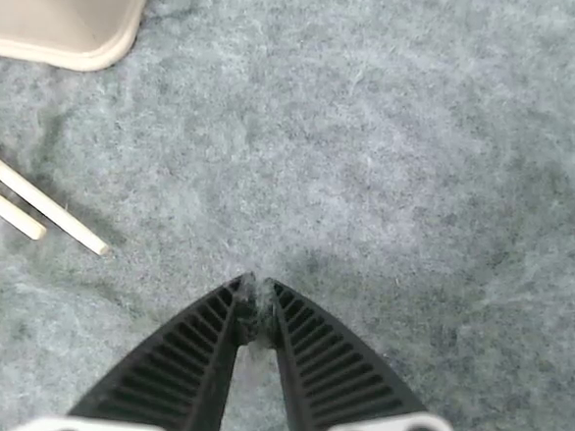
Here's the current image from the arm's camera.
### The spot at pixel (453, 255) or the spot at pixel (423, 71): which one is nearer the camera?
The spot at pixel (453, 255), by the look of it.

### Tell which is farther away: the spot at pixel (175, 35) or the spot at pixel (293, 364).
The spot at pixel (175, 35), it's more distant.

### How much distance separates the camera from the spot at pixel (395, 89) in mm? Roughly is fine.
It's about 179 millimetres away.

